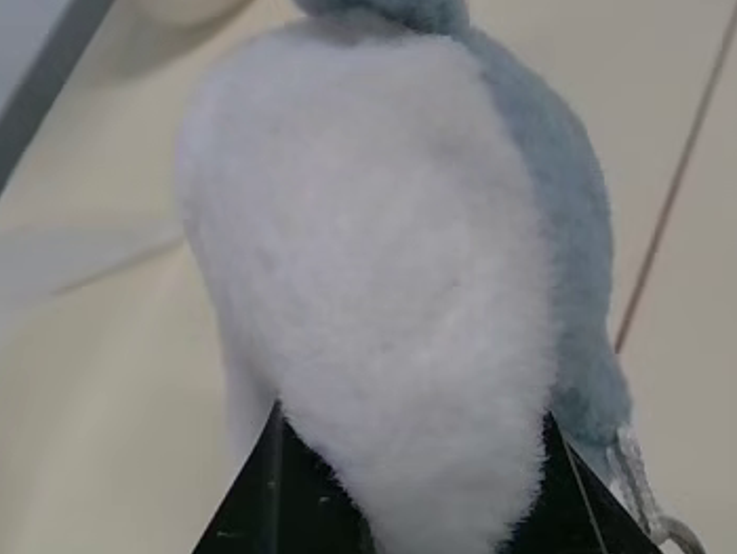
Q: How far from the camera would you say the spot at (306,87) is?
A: The depth is 79 millimeters.
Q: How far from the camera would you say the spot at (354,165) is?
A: The depth is 71 millimeters.
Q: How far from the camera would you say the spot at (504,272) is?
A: The depth is 68 millimeters.
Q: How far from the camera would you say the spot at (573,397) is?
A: The depth is 78 millimeters.
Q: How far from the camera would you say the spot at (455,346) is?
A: The depth is 65 millimeters.
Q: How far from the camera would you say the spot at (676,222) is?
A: The depth is 185 millimeters.
